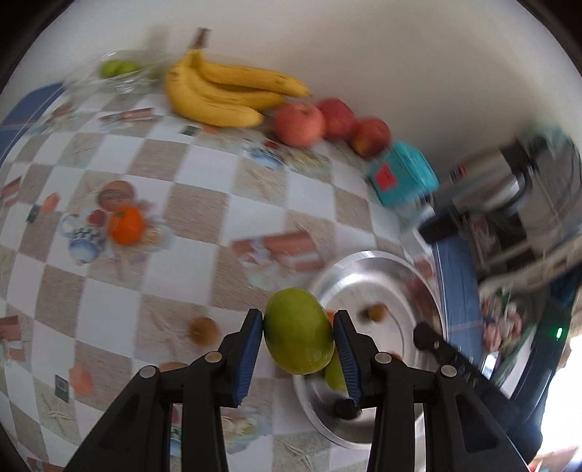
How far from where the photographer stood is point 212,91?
0.889ft

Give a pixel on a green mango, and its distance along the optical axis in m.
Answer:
(299, 331), 0.103 m

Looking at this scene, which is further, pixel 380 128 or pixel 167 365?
pixel 380 128

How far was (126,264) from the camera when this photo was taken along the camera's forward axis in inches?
6.72

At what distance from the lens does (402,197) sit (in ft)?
1.042

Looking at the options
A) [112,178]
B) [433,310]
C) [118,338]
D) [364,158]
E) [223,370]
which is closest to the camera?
[223,370]

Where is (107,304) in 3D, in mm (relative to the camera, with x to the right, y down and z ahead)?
(-168, 58, 148)

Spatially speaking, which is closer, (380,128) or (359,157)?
(380,128)

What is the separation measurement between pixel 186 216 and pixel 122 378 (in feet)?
0.563

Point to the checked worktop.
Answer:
(189, 173)

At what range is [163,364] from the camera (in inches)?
5.81

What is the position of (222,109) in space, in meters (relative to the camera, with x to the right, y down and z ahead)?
(-0.092, -0.173, 0.260)

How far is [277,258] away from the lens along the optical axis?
0.233 metres

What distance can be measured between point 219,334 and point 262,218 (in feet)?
0.424

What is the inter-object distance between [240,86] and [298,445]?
47.1 cm

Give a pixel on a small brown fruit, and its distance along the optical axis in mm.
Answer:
(204,330), 158 mm

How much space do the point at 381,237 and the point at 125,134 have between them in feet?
1.281

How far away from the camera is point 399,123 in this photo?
1.323 feet

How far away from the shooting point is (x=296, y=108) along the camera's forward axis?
27.8 cm

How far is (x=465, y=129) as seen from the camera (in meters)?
0.372
